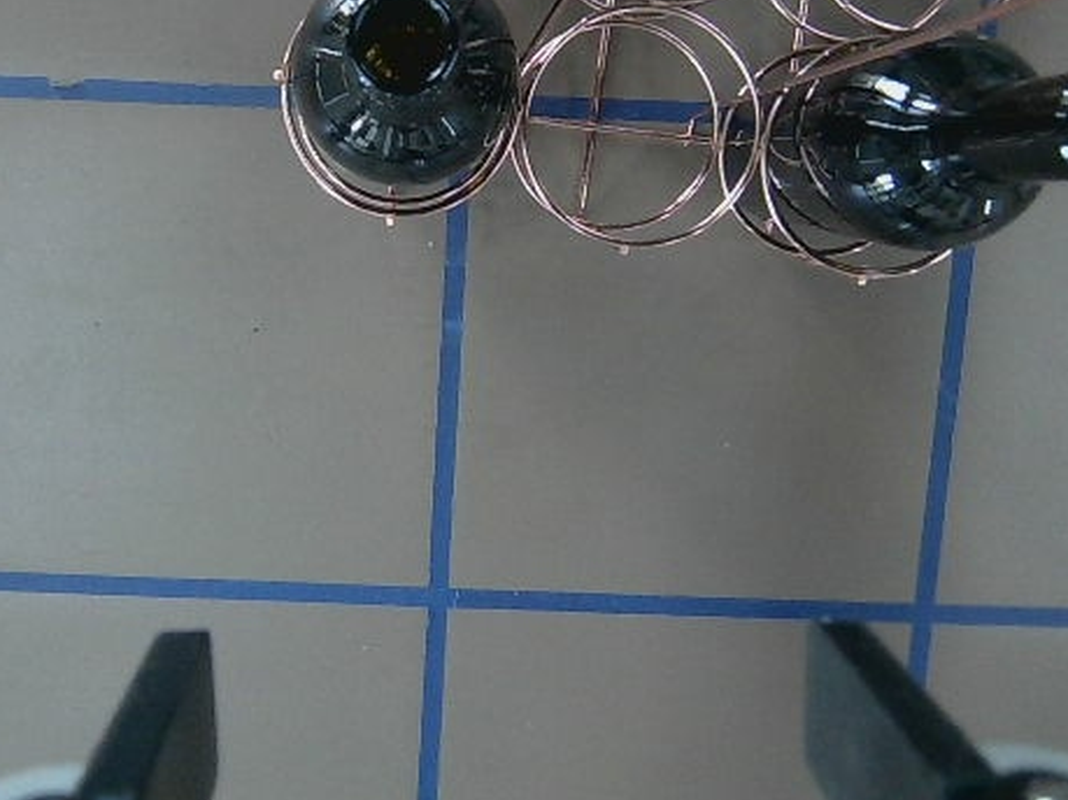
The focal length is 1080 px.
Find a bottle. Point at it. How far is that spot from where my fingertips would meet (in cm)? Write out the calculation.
Where the fingertips would meet: pixel (505, 658), depth ≈ 16.0 cm
Bottle: pixel (401, 75), depth ≈ 24.3 cm
Forward = object depth − fingertip depth = 24.3 − 16.0 = 8.3 cm
Right of the fingertips ≈ -1.8 cm
Down from the fingertips ≈ -10.0 cm
Total distance = √(forward² + right² + down²) = √(8.3² + (-1.8)² + (-10.0)²) = 13.1 cm
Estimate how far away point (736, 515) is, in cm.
51.9
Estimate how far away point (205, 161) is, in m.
0.50
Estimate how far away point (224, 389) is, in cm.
51.1
